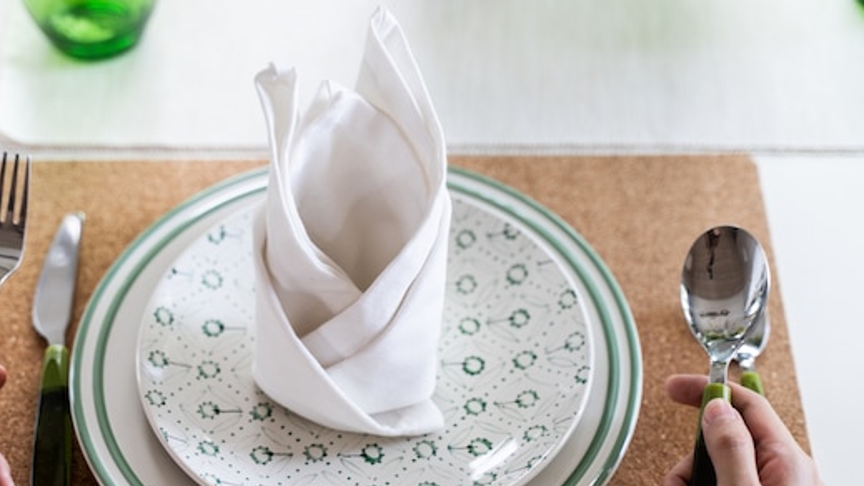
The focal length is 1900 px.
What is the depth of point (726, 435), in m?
0.835
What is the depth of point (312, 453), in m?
0.874
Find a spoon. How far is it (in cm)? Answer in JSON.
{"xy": [721, 333], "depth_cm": 92.9}
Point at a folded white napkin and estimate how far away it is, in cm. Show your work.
Pixel: (353, 245)
Edge pixels: (350, 428), (380, 9)
Size in pixels = √((380 - 350)² + (428 - 9)²) = 420 px
Real size ≈ 19.0 cm
Distance from the camera = focal length × real size / size in pixels = 1900 × 19.0 / 420 = 86.0 cm
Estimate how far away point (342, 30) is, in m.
1.173
